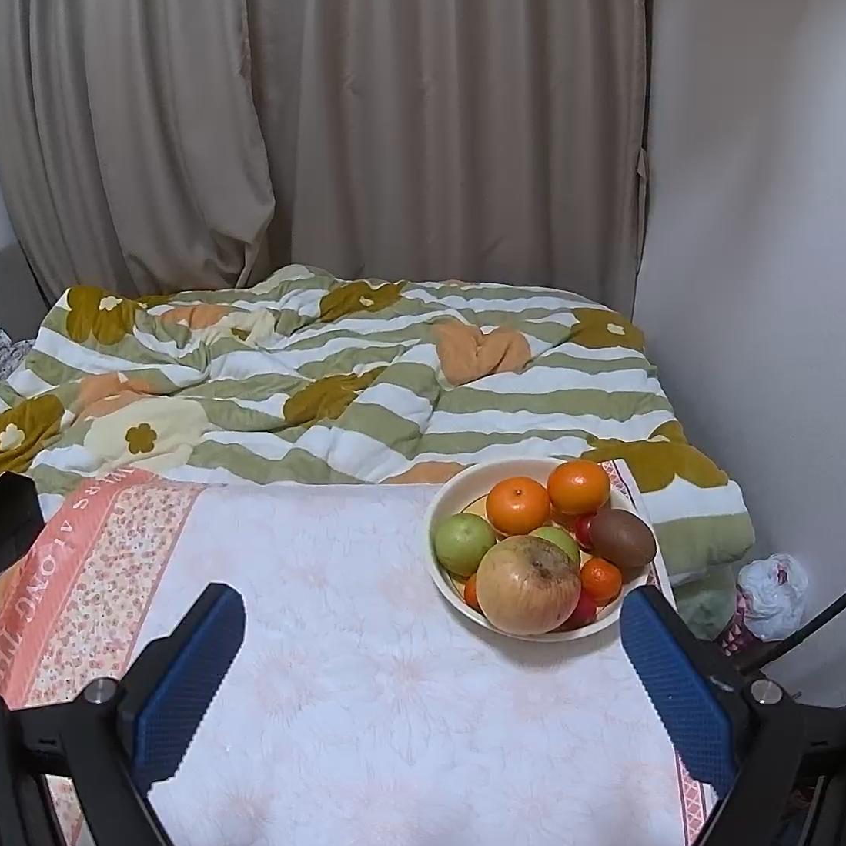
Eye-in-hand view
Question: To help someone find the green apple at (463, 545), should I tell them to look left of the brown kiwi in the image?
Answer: yes

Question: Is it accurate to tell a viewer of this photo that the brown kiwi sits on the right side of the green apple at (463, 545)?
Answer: yes

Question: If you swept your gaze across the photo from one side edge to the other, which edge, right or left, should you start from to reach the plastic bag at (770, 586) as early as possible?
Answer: right

